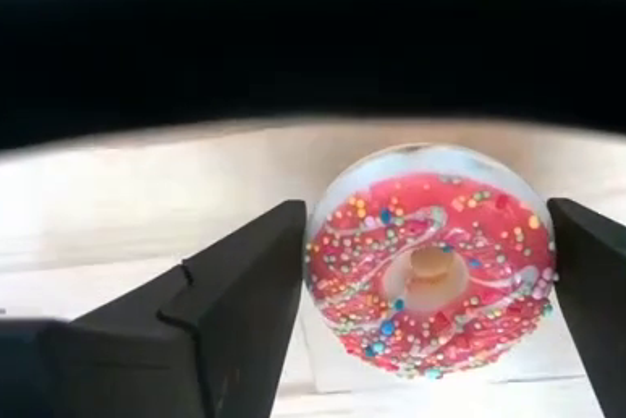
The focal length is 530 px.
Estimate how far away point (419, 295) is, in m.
0.107
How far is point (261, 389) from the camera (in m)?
0.081
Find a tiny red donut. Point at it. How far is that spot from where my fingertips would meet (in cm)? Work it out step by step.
Where the fingertips would meet: pixel (431, 225), depth ≈ 11.0 cm
Tiny red donut: pixel (431, 256), depth ≈ 10.6 cm
Forward = object depth - fingertip depth = 10.6 - 11.0 = -0.4 cm
Right of the fingertips ≈ 0.0 cm
Down from the fingertips ≈ 0.6 cm
Distance = sqrt(forward^2 + right^2 + down^2) = sqrt((-0.4)^2 + 0.0^2 + 0.6^2) = 0.7 cm
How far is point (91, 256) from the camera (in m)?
0.130
